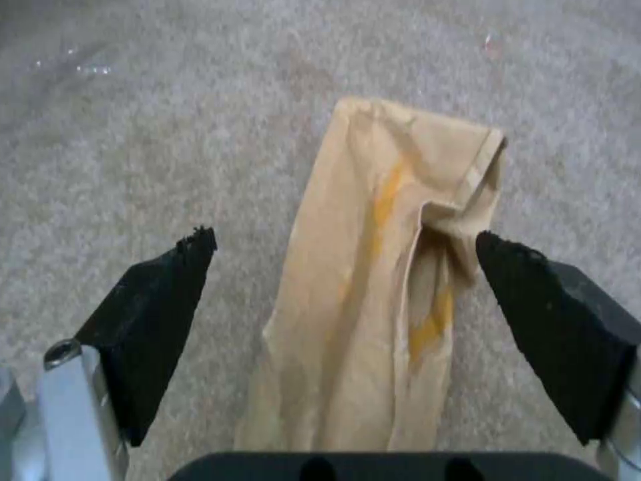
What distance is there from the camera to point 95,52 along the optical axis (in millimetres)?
277

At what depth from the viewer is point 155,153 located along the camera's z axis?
0.223 metres

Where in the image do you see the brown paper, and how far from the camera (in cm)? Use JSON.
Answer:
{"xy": [380, 280], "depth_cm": 12.4}

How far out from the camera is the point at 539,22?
33.3 centimetres

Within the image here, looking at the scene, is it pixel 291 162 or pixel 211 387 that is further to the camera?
pixel 291 162

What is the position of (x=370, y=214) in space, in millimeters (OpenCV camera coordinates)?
(20, -9, 131)

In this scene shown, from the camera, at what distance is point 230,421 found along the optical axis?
0.145 metres

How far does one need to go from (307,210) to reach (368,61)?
20.4cm

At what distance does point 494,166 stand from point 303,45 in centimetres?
21.3

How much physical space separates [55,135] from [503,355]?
30.6 centimetres

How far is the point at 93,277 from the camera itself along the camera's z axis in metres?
0.178

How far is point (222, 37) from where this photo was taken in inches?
11.66

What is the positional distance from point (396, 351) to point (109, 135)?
0.229 metres

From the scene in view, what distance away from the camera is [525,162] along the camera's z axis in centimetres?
23.3

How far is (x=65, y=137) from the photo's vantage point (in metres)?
0.227

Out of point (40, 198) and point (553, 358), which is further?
point (40, 198)

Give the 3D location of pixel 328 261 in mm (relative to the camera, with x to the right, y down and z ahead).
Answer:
(2, 5, 118)

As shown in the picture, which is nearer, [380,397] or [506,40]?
[380,397]
